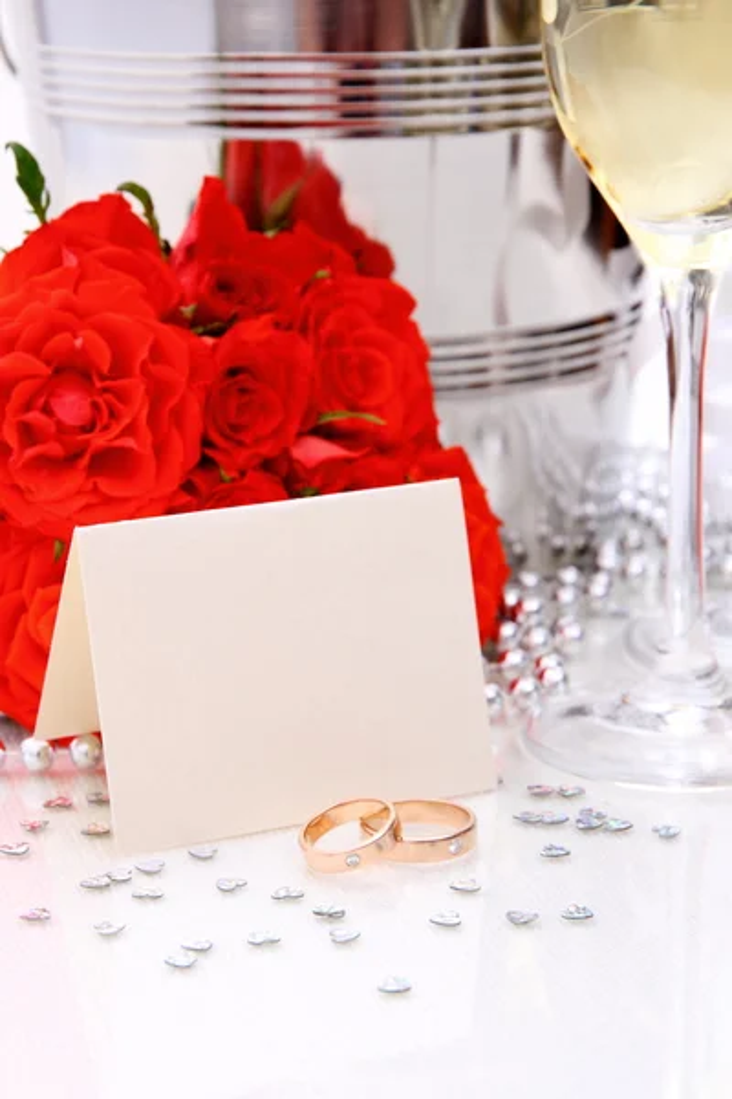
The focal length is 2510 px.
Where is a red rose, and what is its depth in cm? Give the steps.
Location: (476, 530)
Edges: (445, 451), (495, 634)
Span in pixels = sqrt((495 - 445)**2 + (634 - 451)**2) = 190 px
Real span ~ 4.3 cm
Depth = focal length * real span / span in pixels = 2510 * 4.3 / 190 = 56.8 cm
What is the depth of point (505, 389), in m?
0.617
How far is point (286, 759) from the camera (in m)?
0.501
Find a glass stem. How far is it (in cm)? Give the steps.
Location: (687, 453)
Edges: (683, 654), (687, 273)
Span in pixels = sqrt((687 - 683)**2 + (654 - 273)**2) = 381 px
Real span ~ 8.0 cm
Depth = focal length * real span / span in pixels = 2510 * 8.0 / 381 = 52.7 cm
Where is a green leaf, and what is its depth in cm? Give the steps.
Location: (147, 209)
Edges: (130, 182), (169, 253)
Span in pixels = sqrt((169 - 130)**2 + (253 - 182)**2) = 81 px
Real span ~ 1.8 cm
Depth = focal length * real span / span in pixels = 2510 * 1.8 / 81 = 55.8 cm
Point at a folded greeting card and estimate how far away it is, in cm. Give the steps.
Location: (271, 662)
Edges: (41, 702), (476, 629)
Span in pixels = sqrt((476 - 41)**2 + (702 - 629)**2) = 441 px
Real span ~ 8.8 cm
Depth = focal length * real span / span in pixels = 2510 * 8.8 / 441 = 50.1 cm
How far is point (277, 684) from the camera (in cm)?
50.0
